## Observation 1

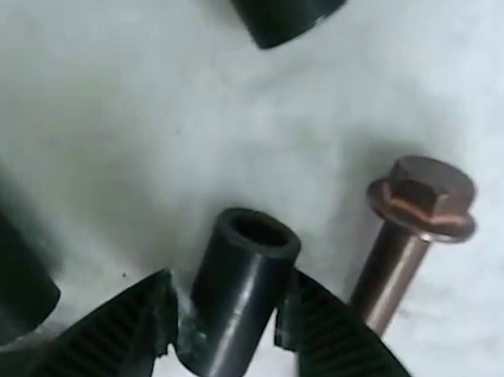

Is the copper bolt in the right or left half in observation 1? Right.
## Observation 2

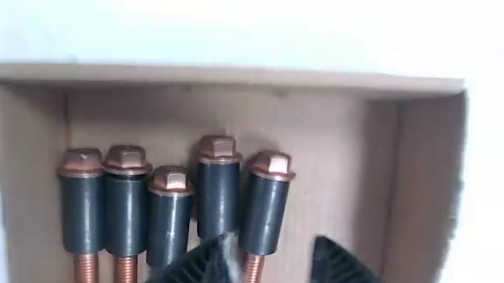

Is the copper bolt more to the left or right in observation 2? Left.
